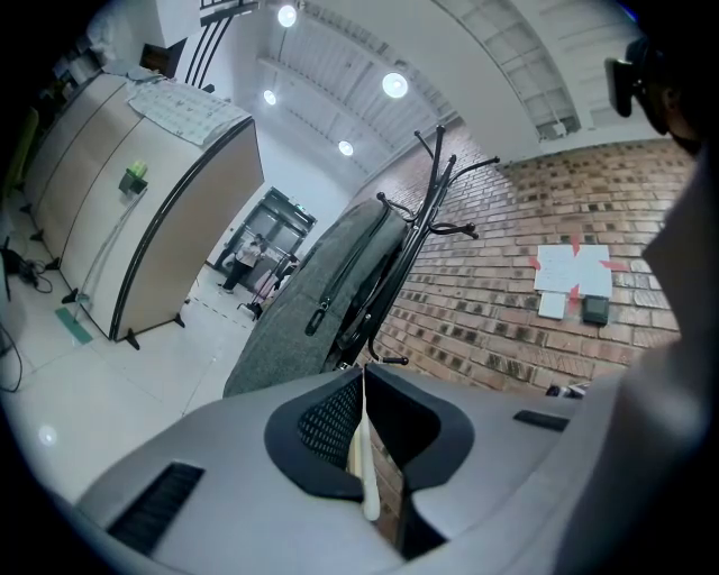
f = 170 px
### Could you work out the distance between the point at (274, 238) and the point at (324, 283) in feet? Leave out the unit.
16.4

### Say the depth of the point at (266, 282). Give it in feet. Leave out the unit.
10.4

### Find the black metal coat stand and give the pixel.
(433, 202)

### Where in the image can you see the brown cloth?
Not in the image

